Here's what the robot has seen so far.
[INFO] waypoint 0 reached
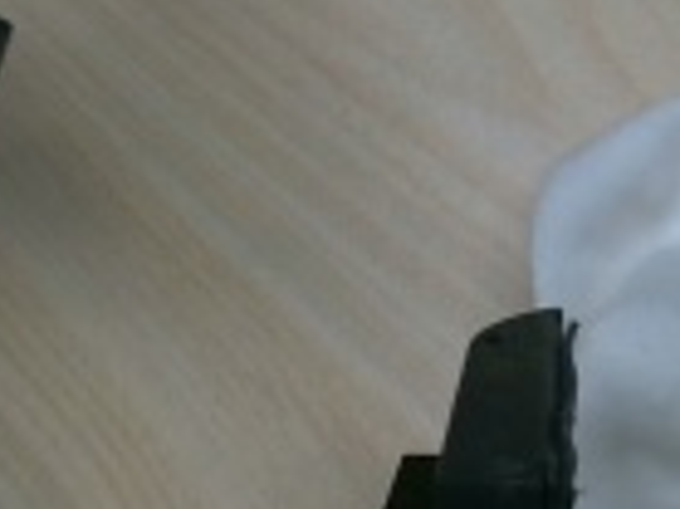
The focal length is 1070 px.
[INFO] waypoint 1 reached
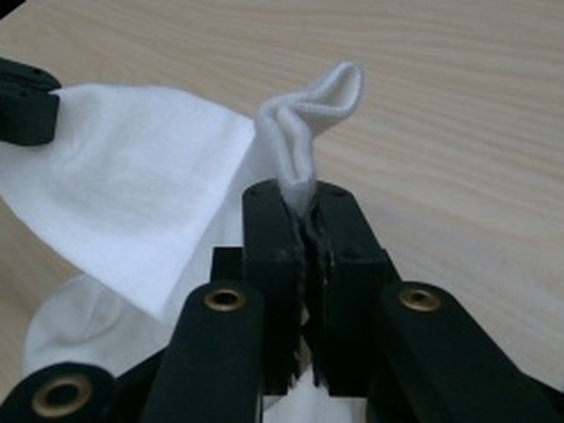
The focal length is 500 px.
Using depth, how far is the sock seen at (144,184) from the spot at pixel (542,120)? roughly 0.193m
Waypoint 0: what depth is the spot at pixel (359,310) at roughly 0.154m
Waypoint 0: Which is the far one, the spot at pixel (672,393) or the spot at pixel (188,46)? the spot at pixel (188,46)
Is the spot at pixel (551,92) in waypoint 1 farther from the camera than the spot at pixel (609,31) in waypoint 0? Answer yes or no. yes
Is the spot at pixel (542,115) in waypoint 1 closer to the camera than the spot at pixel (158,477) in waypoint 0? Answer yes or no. no
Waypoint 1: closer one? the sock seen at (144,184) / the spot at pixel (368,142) the sock seen at (144,184)
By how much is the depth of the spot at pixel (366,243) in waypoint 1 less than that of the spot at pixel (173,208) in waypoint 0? 0.090m
